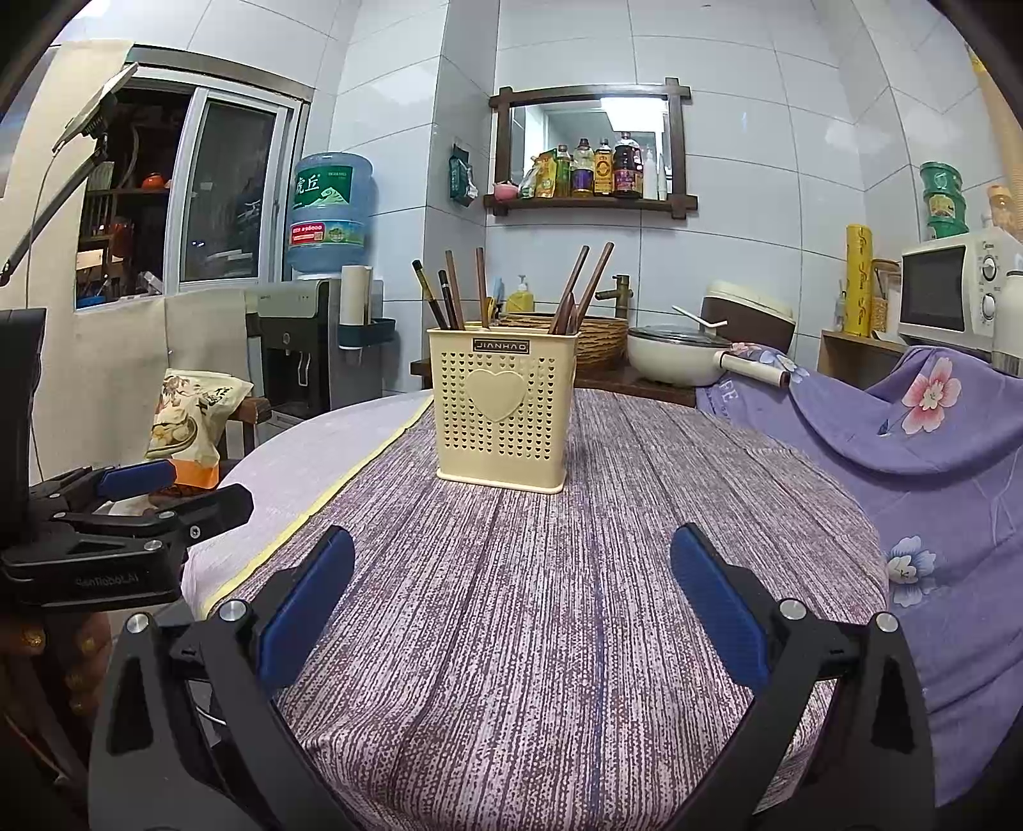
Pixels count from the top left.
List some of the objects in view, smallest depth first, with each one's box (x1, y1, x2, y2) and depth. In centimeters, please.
beige plastic utensil holder: [428, 324, 578, 493], 36.1 cm
food packaging bag: [146, 369, 253, 488], 51.9 cm
white cooking pan: [627, 306, 790, 389], 84.9 cm
blue water jug: [288, 152, 372, 274], 95.4 cm
brown wicker basket: [497, 313, 629, 367], 100.1 cm
black water dispenser: [257, 278, 394, 426], 100.7 cm
wood framed mirror: [484, 77, 698, 219], 123.6 cm

